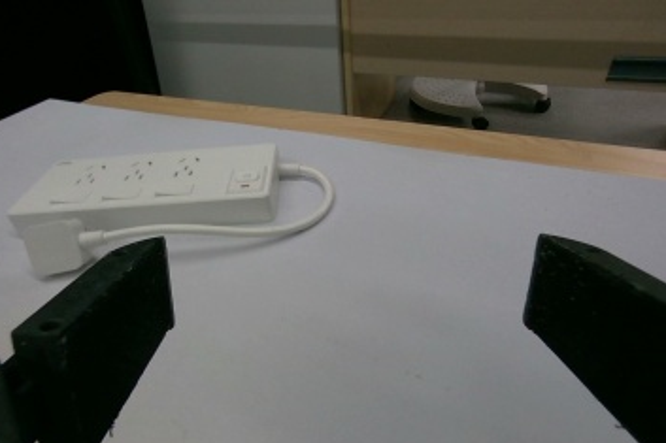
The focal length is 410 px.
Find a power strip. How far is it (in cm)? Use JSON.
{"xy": [208, 185], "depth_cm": 32.5}
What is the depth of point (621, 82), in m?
1.100
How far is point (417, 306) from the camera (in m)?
0.242
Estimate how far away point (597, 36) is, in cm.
108.9
